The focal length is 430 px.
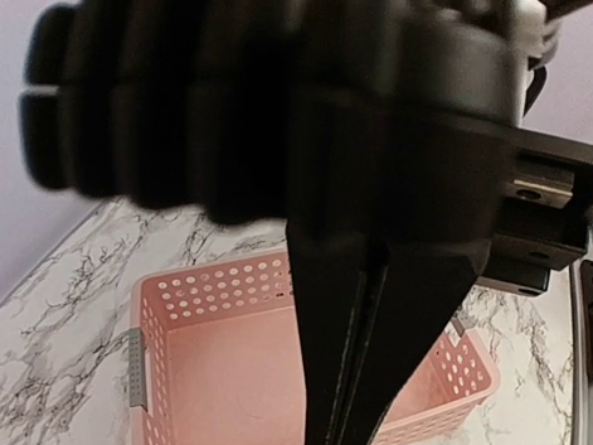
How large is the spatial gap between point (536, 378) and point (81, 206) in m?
0.680

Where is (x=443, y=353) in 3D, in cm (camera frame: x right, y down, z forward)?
(14.1, 12.4, 37.6)

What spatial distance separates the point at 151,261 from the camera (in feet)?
1.779

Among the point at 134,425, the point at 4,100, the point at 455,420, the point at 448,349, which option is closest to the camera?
the point at 134,425

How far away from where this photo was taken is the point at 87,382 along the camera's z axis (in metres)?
0.399

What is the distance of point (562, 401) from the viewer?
355 millimetres

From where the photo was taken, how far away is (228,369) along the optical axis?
41.0cm

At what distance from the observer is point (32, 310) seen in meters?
0.478

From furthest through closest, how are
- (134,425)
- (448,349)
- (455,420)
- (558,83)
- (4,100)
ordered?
(558,83) → (4,100) → (448,349) → (455,420) → (134,425)

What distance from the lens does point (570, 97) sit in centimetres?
50.3

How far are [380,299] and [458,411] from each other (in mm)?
275

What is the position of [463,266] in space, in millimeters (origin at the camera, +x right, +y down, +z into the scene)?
(35, 9, 84)

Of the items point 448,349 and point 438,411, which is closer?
point 438,411

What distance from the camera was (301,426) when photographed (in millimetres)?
359

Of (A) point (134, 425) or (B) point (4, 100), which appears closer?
(A) point (134, 425)

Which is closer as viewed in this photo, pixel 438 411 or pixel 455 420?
pixel 438 411

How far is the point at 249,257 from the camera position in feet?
1.368

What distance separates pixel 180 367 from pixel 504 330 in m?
0.361

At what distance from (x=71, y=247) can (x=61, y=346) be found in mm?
179

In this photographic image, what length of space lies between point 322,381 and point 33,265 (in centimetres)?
59.8

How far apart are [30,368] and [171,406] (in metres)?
0.193

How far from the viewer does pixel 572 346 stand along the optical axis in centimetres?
40.9

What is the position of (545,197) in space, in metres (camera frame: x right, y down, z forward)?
(0.060, -0.007, 0.091)
